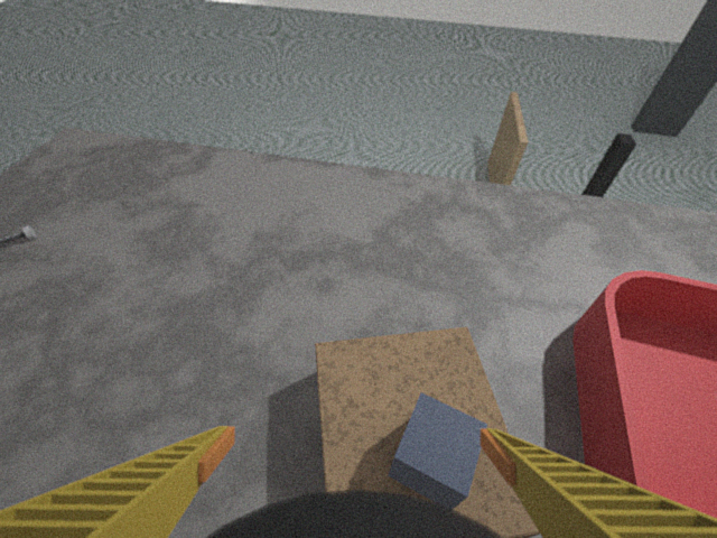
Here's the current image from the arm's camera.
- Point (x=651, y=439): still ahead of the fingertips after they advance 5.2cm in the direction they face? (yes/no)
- Yes.
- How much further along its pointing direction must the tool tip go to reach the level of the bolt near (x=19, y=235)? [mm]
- 203mm.
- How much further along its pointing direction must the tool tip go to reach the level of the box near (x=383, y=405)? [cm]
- 8.1cm.
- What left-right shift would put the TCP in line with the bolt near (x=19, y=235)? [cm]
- Left 30.6cm.
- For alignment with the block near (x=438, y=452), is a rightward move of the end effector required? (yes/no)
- Yes.
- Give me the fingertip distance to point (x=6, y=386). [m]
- 0.269m.
